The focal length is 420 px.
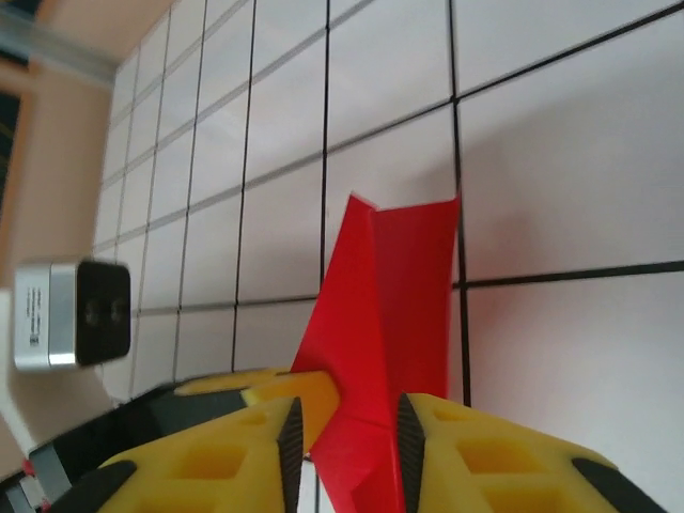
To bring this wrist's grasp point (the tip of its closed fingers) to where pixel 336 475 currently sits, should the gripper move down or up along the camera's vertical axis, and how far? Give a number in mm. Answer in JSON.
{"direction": "down", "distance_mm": 53}

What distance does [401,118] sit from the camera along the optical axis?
25.0 centimetres

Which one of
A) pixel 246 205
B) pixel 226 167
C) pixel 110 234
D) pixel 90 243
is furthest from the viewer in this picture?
pixel 90 243

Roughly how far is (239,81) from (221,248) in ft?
0.518

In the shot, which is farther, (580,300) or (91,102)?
(91,102)

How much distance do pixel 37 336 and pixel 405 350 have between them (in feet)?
0.452

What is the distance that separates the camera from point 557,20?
0.633ft

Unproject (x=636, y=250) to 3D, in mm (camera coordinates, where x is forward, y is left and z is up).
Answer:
(159, -112, 4)

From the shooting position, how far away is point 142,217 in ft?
1.686

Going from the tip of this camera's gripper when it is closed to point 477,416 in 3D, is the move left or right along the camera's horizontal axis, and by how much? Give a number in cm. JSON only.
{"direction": "right", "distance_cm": 2.3}

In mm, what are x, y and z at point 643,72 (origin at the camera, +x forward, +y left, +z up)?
(166, -120, 75)

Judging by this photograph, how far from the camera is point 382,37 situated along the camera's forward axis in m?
0.271

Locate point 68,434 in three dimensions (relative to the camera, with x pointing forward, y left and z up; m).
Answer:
(0.134, 0.088, -0.056)

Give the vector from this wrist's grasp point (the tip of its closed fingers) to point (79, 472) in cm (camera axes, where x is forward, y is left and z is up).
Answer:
(3.9, 8.5, -3.3)

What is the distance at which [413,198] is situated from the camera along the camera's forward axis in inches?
9.27

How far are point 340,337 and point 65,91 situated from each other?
742 mm

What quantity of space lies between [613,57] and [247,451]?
20.3 centimetres

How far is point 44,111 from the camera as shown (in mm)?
655

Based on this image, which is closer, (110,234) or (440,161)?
(440,161)

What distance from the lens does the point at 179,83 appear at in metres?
0.494

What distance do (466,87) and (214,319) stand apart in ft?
0.872

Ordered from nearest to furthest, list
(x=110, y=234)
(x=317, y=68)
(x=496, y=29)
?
(x=496, y=29)
(x=317, y=68)
(x=110, y=234)

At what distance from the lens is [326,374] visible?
0.174m

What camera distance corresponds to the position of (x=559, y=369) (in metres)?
0.172

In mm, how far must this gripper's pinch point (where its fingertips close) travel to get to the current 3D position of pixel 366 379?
74

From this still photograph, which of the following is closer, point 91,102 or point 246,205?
point 246,205

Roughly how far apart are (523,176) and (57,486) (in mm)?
213
